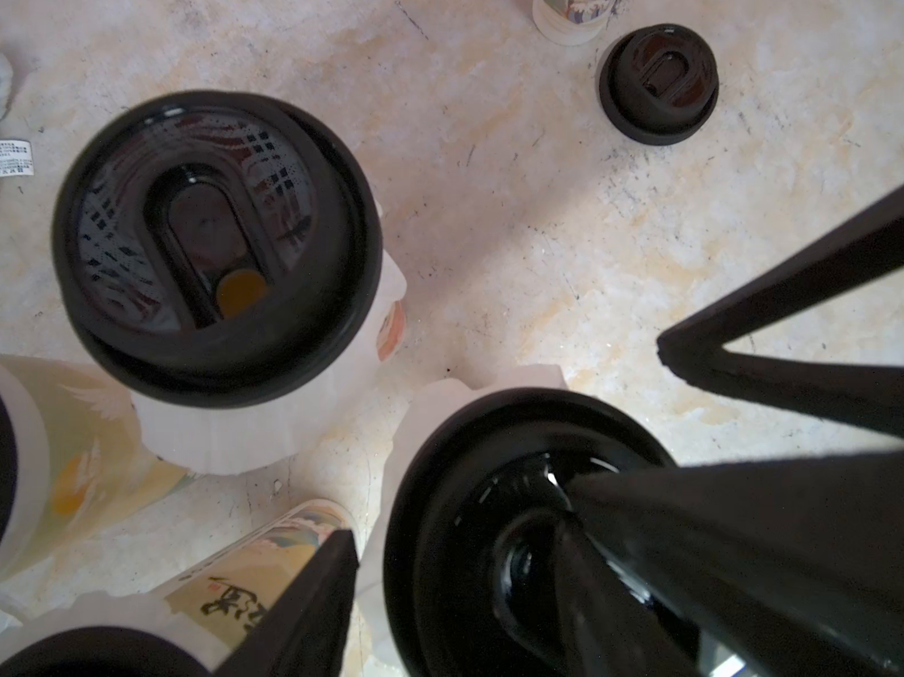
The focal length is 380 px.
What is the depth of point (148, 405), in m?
0.11
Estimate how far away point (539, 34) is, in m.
0.31
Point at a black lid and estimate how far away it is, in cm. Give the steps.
Location: (660, 73)
Opposite edges: (651, 27), (666, 144)
Apparent span = sqrt((666 - 651)^2 + (144 - 27)^2) = 118 px
Physical span: about 8.5 cm
Depth = focal length * physical span / apparent span = 380 * 8.5 / 118 = 27.4 cm
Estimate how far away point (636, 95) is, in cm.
28.5
